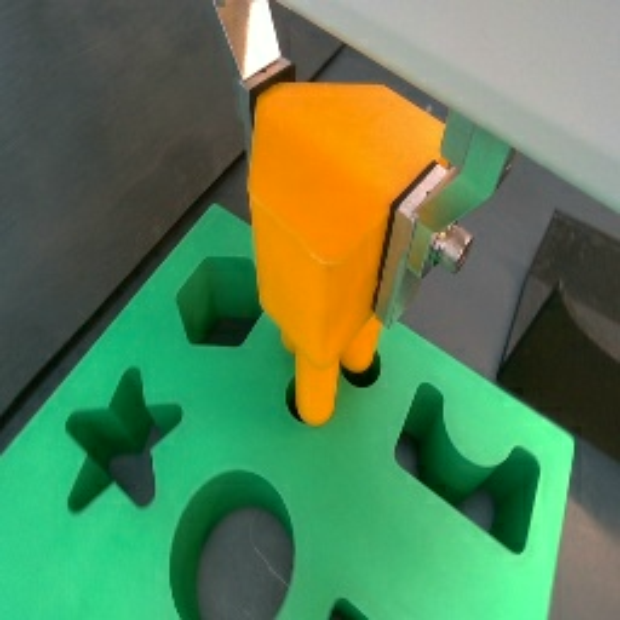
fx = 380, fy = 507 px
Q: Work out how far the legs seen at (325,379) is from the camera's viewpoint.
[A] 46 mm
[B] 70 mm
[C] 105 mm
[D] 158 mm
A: D
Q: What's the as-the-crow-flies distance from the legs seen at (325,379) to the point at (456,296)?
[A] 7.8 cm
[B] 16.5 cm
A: B
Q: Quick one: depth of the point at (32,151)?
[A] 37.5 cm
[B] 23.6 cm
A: B
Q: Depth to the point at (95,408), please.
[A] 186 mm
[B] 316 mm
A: A
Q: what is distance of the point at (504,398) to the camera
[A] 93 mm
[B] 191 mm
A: B
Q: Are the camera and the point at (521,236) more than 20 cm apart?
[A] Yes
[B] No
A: A
